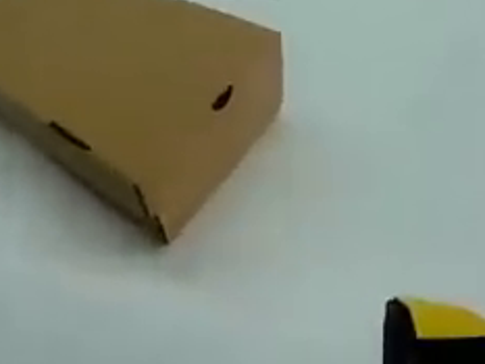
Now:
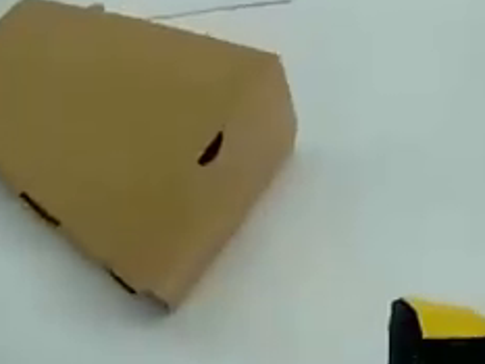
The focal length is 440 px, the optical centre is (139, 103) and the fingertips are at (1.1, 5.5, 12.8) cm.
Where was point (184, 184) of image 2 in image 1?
[198, 124]
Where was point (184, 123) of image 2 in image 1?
[196, 76]
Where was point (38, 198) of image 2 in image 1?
[66, 126]
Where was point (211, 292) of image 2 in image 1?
[204, 229]
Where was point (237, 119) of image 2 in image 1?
[244, 78]
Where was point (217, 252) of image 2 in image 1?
[210, 194]
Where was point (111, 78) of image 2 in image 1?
[129, 35]
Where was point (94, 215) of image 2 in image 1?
[116, 142]
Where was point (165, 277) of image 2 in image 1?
[170, 205]
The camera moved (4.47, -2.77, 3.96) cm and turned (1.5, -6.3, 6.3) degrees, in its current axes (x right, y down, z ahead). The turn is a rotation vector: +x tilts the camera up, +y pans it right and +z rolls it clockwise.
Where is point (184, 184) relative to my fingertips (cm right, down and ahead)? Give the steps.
Same point in image 1: (198, 124)
Lens distortion: small
Without the rotation = (198, 124) rotated by (-1.5, 6.3, -6.3) degrees = (251, 127)
Parallax in x = 251 − 184 = 67 px
Pixels from centre = 251 − 139 = 112 px
Depth = (focal length × move right − pixels from centre × move ahead) ÷ parallax = (440 × 4.47 − 112 × 3.96) ÷ 67 = (1966.8 − 443.52) ÷ 67 = 1523.28 ÷ 67 = 22.7 cm
Right of the camera = (x − centre x) × depth ÷ focal length = (184 − 139) × 22.7 ÷ 440 = 2.3 cm
Down from the camera = (y − centre y) × depth ÷ focal length = (184 − 103) × 22.7 ÷ 440 = 4.2 cm
Offset = (right, down, depth) − fingertips = (2.3, 4.2, 22.7) − (1.1, 5.5, 12.8) = (1.2, -1.3, 9.9) cm
Between the fingers? no
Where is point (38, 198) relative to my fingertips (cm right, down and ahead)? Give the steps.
Same point in image 1: (66, 126)
Lens distortion: small
Without the rotation = (66, 126) rotated by (-1.5, 6.3, -6.3) degrees = (118, 142)
Parallax in x = 118 − 38 = 80 px
Pixels from centre = 118 − 139 = -21 px
Depth = (focal length × move right − pixels from centre × move ahead) ÷ parallax = (440 × 4.47 − (-21) × 3.96) ÷ 80 = (1966.8 − (-83.16)) ÷ 80 = 2049.96 ÷ 80 = 25.6 cm
Right of the camera ≈ -6.1 cm
Down from the camera ≈ 5.7 cm
Offset = (right, down, depth) − fingertips = (-6.1, 5.7, 25.6) − (1.1, 5.5, 12.8) = (-7.2, 0.2, 12.8) cm
Between the fingers? no
